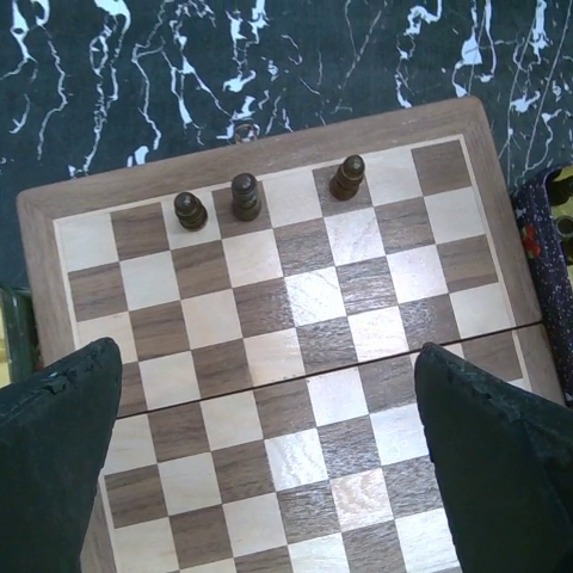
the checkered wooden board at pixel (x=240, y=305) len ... 248 mm.
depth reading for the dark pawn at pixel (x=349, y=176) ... 274 mm.
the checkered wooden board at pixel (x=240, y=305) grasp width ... 119 mm.
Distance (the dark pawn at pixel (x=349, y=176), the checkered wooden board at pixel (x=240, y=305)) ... 94 mm.
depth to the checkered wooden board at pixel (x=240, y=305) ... 299 mm.
